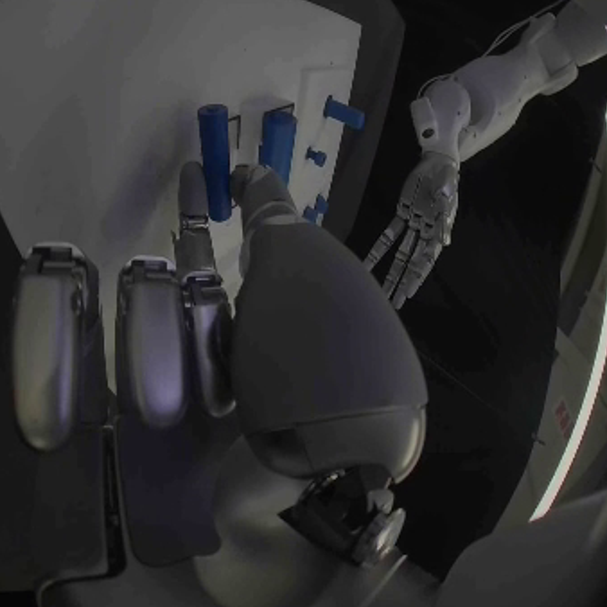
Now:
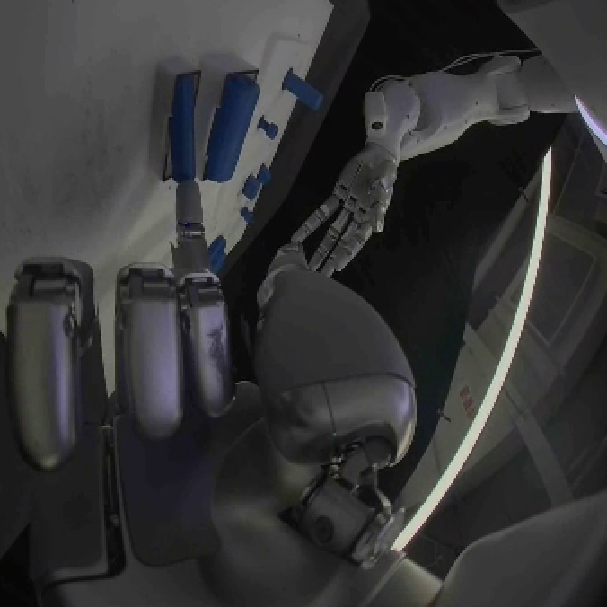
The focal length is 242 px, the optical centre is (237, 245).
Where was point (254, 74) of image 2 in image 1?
[290, 108]
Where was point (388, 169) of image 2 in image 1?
[449, 175]
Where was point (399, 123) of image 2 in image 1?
[451, 122]
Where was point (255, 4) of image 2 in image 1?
[281, 45]
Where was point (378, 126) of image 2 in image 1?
[429, 133]
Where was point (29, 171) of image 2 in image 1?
[103, 213]
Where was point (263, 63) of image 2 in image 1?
[299, 97]
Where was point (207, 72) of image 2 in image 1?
[246, 116]
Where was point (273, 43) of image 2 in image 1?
[307, 77]
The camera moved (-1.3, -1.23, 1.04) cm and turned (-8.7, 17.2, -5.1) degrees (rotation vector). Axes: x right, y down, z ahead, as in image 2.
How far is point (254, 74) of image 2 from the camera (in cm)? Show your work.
Match in image 1: (290, 108)
Lens distortion: too large to triangulate
Estimated depth ≈ 15.2 cm
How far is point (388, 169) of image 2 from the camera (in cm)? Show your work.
Match in image 1: (449, 175)
Lens distortion: too large to triangulate
Estimated depth ≈ 33.7 cm
